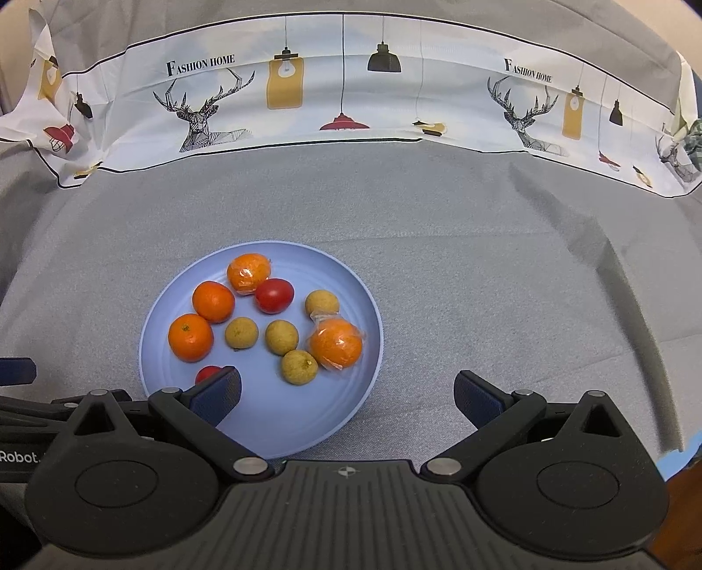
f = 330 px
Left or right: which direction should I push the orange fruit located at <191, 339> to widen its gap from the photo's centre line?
Left
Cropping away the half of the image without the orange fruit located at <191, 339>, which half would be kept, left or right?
Left
